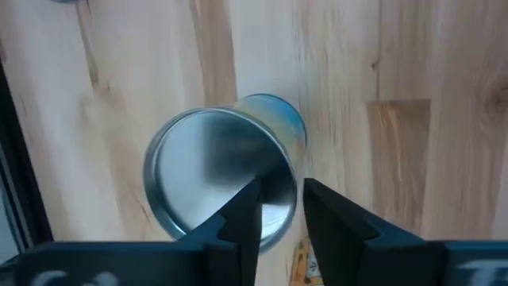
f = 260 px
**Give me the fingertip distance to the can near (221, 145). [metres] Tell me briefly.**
0.031 metres away.

